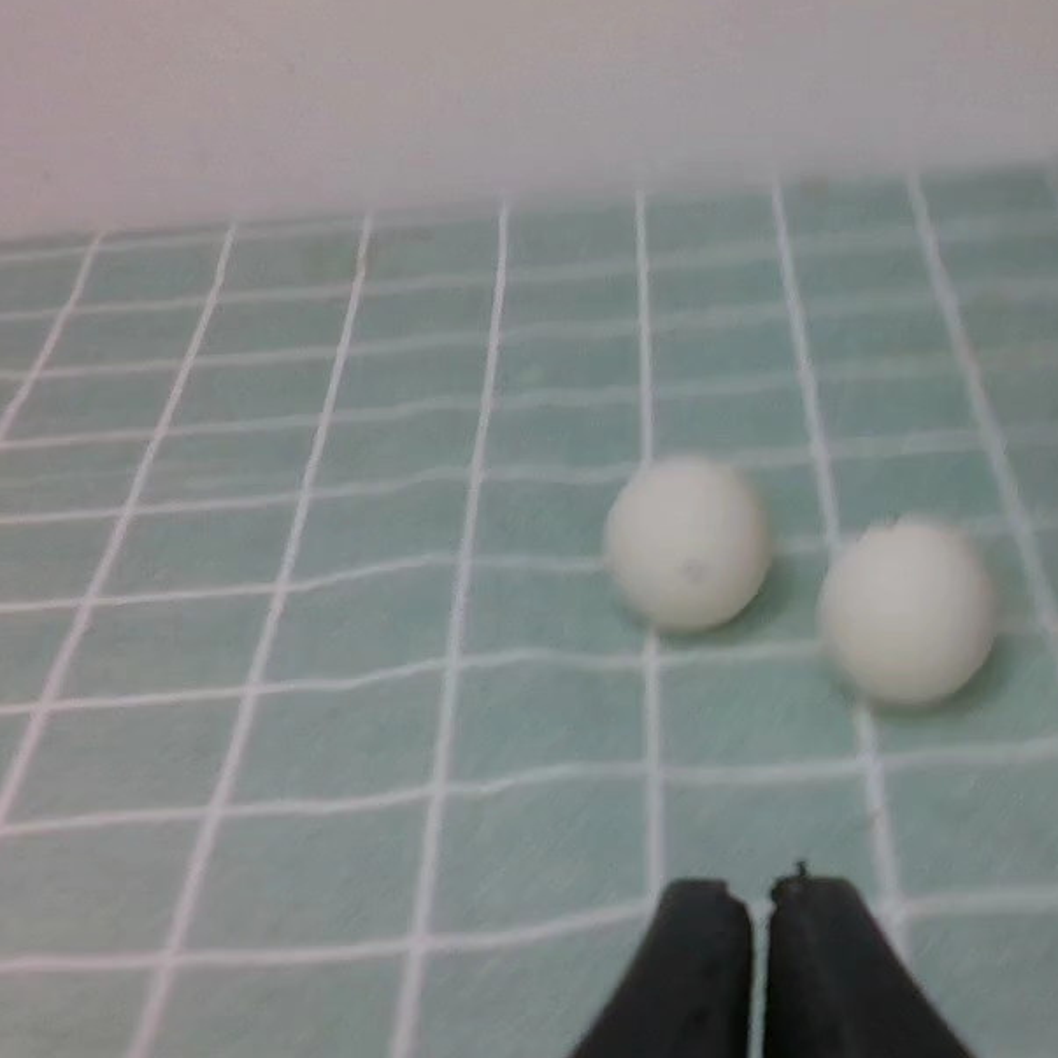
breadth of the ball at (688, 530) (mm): 39
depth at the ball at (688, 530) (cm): 36.3
